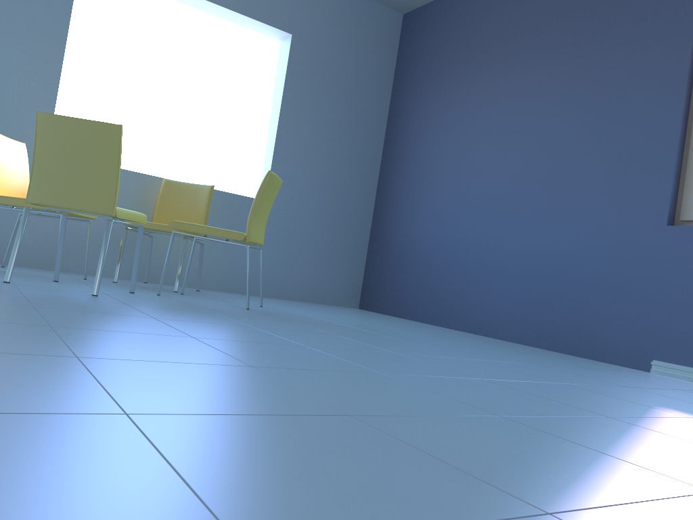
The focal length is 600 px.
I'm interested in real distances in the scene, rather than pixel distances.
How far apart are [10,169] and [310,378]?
104 inches

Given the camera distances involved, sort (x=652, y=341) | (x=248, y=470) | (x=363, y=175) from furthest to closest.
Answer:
1. (x=363, y=175)
2. (x=652, y=341)
3. (x=248, y=470)

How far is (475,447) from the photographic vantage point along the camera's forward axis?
881mm

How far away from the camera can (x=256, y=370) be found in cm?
125

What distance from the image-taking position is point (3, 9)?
3490 mm

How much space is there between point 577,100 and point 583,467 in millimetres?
3022

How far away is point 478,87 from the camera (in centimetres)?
415

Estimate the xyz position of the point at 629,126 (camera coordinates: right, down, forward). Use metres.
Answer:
(1.48, -0.70, 3.15)

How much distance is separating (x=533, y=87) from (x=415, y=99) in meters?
1.19

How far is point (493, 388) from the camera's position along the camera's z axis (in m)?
1.53

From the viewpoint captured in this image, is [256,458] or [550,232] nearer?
[256,458]

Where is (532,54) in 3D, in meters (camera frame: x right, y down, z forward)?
(1.17, -1.30, 3.79)

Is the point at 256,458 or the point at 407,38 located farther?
the point at 407,38

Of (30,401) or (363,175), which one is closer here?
(30,401)

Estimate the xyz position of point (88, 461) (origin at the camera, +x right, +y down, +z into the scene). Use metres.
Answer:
(-0.25, 0.20, 0.59)

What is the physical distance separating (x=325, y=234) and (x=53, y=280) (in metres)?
2.25

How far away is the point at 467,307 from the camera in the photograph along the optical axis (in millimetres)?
3936

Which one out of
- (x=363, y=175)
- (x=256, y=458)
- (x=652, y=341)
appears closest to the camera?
(x=256, y=458)

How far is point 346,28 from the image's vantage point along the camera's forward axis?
4.76 meters

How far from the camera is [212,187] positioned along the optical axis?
391 centimetres

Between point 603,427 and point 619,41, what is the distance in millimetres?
2749

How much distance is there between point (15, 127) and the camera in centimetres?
356

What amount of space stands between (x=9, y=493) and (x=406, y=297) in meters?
4.04
